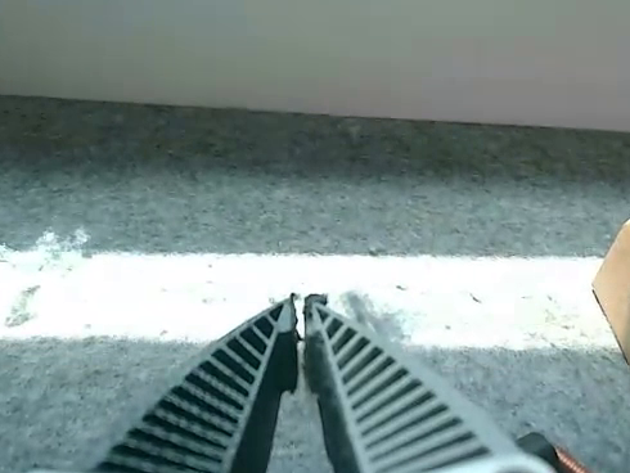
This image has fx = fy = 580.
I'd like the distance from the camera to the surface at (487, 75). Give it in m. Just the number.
0.474
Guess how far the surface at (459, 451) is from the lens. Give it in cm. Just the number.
8.0
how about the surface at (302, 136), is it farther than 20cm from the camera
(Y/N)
Y
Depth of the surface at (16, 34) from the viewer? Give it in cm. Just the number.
41.1
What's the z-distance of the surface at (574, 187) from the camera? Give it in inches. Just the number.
17.2
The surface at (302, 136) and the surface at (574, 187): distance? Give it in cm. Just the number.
21.1
